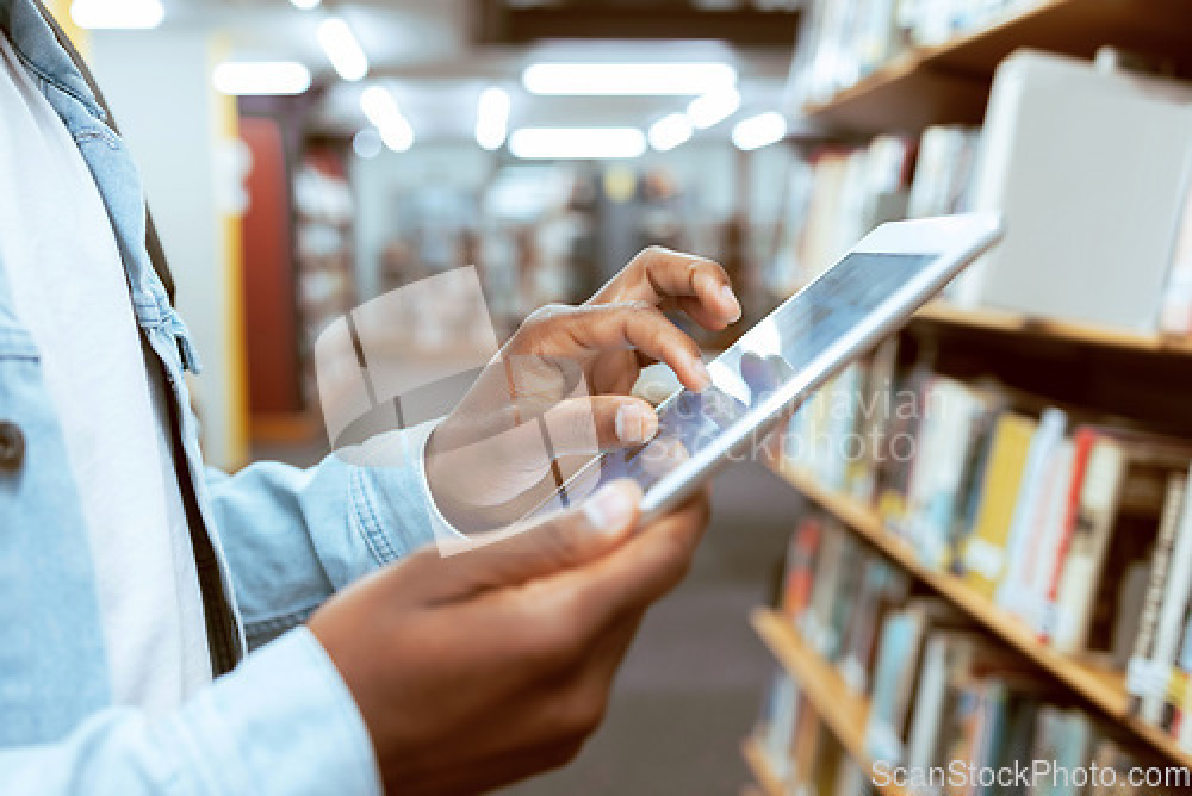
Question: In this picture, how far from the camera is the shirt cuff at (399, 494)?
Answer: 27.8 inches from the camera.

